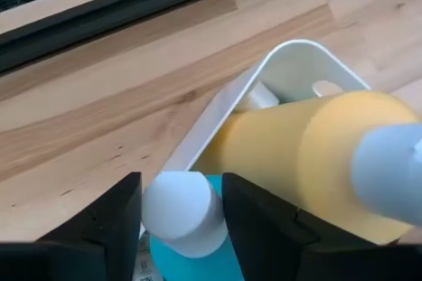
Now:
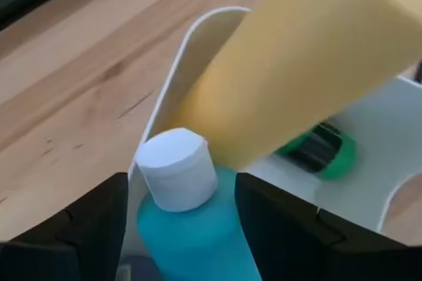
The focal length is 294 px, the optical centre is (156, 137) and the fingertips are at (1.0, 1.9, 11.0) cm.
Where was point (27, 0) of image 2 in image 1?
[128, 20]
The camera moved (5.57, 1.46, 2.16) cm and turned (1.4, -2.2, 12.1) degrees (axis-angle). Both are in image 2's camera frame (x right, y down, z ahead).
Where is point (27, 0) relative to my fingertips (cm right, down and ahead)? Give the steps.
Same point in image 1: (128, 20)
Lens distortion: small
Without the rotation = (128, 20) rotated by (-1.4, 2.2, -12.1) degrees = (117, 36)
Parallax in x = 117 - 27 = 90 px
Pixels from centre = 117 - 156 = -39 px
Depth = (focal length × move right - pixels from centre × move ahead) / parallax = (294 × 5.57 - (-39) × 2.16) / 90 = (1637.58 - (-84.24)) / 90 = 1721.82 / 90 = 19.1 cm
Right of the camera ≈ -8.5 cm
Down from the camera ≈ -9.0 cm
Offset = (right, down, depth) - fingertips = (-8.5, -9.0, 19.1) - (1.0, 1.9, 11.0) = (-9.5, -10.9, 8.1) cm
Between the fingers? no
